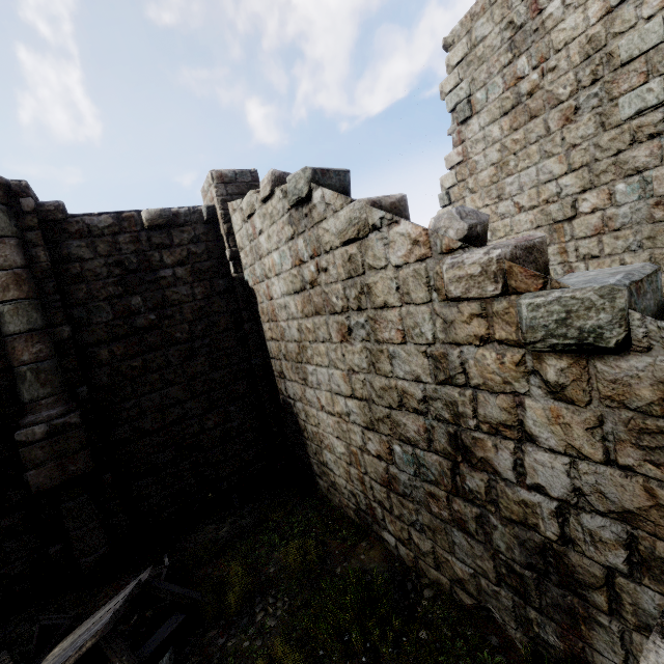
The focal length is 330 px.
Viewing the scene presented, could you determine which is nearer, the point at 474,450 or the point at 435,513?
the point at 474,450

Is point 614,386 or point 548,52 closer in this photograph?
point 614,386

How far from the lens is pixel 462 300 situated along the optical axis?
3281 mm

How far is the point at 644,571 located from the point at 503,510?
3.68ft

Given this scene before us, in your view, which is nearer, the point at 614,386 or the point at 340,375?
the point at 614,386

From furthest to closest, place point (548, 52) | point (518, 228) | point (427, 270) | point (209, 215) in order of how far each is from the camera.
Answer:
point (209, 215)
point (518, 228)
point (548, 52)
point (427, 270)

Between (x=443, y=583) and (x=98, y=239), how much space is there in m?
9.35

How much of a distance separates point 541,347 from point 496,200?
6408mm

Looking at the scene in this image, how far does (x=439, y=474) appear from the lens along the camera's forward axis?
165 inches

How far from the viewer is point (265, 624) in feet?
15.9

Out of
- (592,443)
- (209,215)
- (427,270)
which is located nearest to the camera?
(592,443)

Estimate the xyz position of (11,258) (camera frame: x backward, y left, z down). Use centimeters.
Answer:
(-640, 617, -141)

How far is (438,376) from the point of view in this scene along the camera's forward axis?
3.81 m

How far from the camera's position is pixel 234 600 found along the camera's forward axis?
5.31 m

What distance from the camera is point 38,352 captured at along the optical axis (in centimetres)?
653

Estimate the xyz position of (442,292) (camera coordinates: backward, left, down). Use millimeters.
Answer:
(-3488, -1161, -420)

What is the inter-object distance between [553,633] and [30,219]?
10496 mm

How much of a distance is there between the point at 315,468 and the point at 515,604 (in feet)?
15.7

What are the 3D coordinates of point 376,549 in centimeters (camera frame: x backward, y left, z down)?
(-584, -78, 382)

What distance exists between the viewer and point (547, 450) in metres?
2.95

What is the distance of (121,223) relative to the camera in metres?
7.77

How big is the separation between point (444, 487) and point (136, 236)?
830 cm

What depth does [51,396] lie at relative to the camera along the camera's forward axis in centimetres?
662
